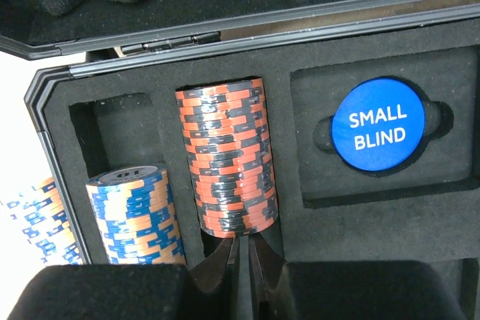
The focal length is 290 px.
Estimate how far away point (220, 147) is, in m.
0.12
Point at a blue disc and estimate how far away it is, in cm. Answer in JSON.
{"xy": [379, 119], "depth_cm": 15.0}
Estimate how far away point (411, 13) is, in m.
0.12
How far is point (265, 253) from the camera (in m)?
0.10
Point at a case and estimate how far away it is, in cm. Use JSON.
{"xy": [425, 213], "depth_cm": 14.5}
